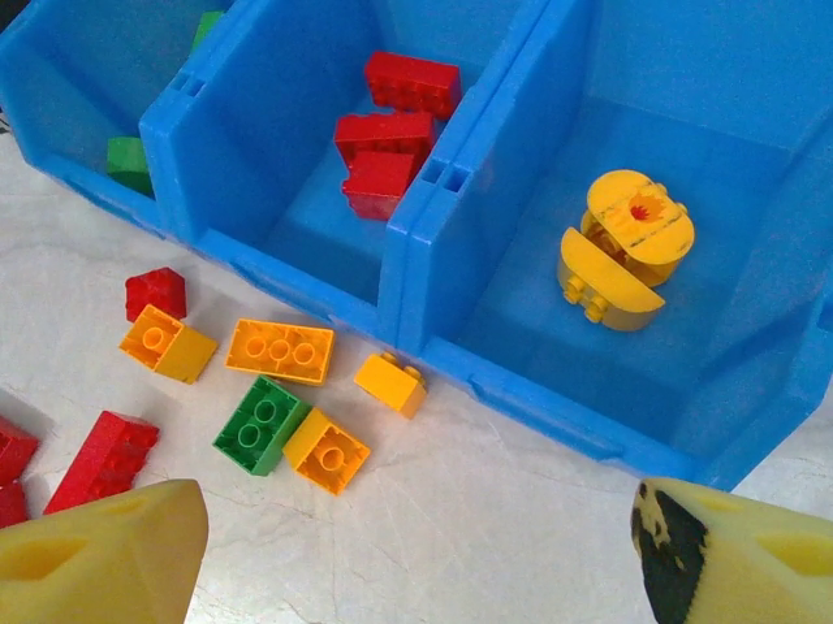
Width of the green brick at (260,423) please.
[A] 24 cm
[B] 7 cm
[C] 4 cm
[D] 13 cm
C
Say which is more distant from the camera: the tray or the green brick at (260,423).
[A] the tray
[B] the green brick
B
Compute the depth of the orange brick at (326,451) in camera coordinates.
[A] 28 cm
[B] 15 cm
A
